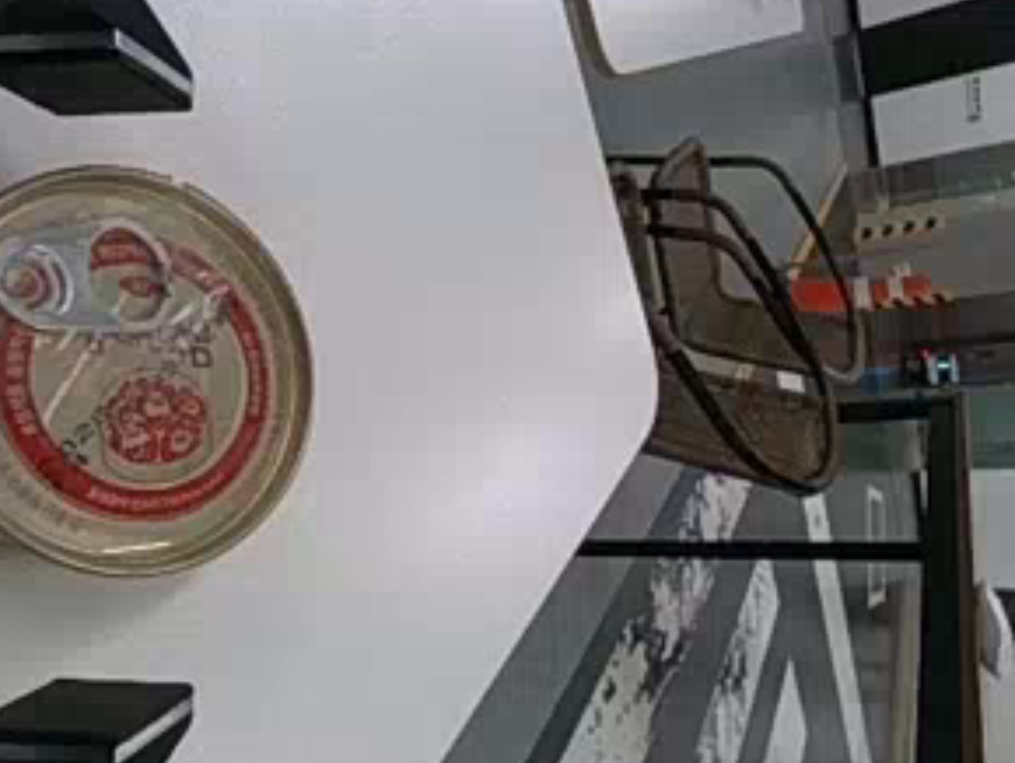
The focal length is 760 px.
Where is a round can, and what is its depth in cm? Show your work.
Position in the image: (124, 372)
Endpoints: (120, 169), (120, 572)
Apparent size = 572 − 169 = 403 px
True size ≈ 7.4 cm
Distance from the camera = focal length × true size ÷ apparent size = 760 × 7.4 ÷ 403 = 14.0 cm
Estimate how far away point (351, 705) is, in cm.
21.8
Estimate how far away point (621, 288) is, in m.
0.414
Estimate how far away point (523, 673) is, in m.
1.692
